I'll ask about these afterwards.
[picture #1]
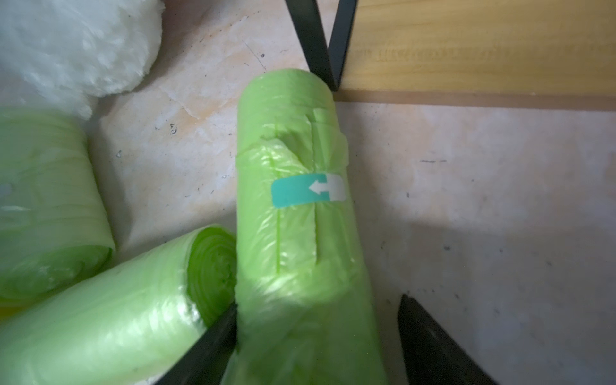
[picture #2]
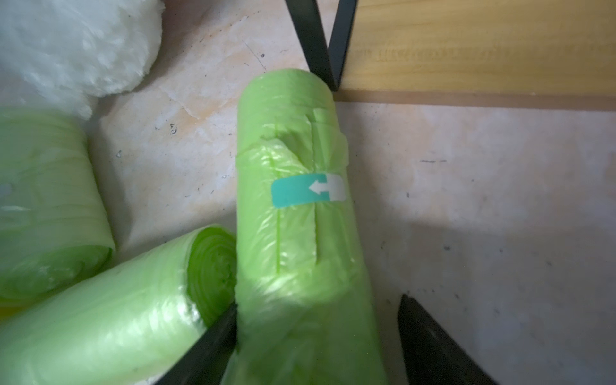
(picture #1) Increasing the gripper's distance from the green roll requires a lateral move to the right.
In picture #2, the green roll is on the left.
